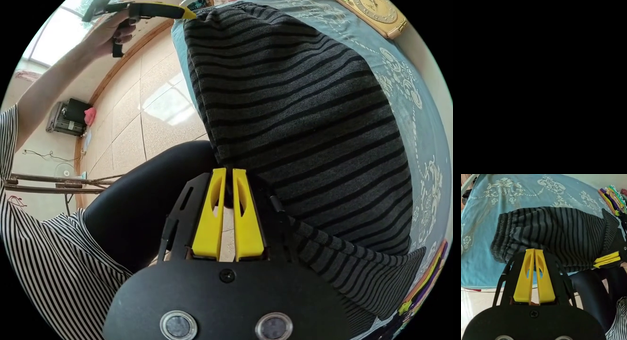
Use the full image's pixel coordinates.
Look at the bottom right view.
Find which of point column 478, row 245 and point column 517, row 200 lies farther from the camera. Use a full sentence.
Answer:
As for point column 478, row 245 and point column 517, row 200, the farther away is point column 517, row 200.
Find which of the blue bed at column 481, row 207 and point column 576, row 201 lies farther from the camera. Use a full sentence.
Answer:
As for the blue bed at column 481, row 207 and point column 576, row 201, the farther away is point column 576, row 201.
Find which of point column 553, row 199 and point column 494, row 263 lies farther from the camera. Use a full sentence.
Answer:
As for point column 553, row 199 and point column 494, row 263, the farther away is point column 553, row 199.
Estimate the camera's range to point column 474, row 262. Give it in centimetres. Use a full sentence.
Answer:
Measured from the camera, point column 474, row 262 is 30.2 cm away.
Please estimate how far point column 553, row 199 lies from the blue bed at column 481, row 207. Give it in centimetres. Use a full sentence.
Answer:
A straight line from point column 553, row 199 to the blue bed at column 481, row 207 would be 54.6 cm long.
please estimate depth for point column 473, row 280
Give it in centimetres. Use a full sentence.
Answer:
From where the picture was taken, point column 473, row 280 is about 28.5 cm away.
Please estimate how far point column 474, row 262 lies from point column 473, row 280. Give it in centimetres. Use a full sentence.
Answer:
Measured point to point, point column 474, row 262 and point column 473, row 280 are 9.1 cm apart.
